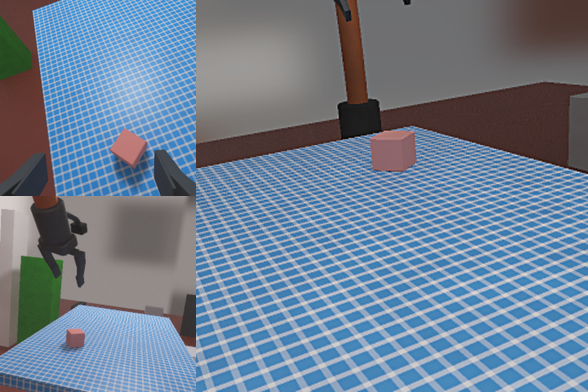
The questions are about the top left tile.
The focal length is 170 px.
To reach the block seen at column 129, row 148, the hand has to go right.
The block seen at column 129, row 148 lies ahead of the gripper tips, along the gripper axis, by 6in.
